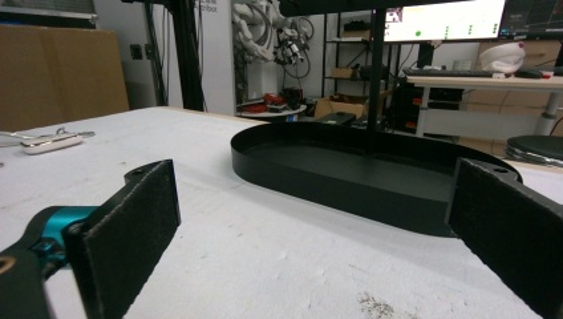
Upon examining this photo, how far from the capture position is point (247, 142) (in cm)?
39.1

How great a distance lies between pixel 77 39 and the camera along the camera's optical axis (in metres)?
1.72

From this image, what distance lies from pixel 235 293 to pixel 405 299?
0.321 ft

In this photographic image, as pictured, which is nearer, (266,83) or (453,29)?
(453,29)

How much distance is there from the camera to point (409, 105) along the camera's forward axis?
8.380 feet

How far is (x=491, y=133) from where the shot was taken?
64.91 inches

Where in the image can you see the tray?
(345,174)

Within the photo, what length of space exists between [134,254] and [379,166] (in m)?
0.32

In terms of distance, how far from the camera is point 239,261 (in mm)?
195

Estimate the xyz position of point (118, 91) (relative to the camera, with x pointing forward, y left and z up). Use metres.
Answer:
(1.969, 1.116, 0.466)

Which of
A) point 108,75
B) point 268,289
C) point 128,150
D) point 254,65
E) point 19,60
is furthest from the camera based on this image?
point 254,65

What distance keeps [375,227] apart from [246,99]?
10.985ft

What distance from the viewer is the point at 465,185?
86 millimetres

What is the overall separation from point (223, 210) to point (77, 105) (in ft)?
6.55

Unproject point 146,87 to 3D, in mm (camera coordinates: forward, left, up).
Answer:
(2334, 1094, 583)

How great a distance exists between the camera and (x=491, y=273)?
0.18 meters

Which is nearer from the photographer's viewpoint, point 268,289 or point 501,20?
point 268,289

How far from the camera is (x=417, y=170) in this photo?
1.079 ft

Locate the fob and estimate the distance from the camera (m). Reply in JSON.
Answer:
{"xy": [52, 141], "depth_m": 0.421}
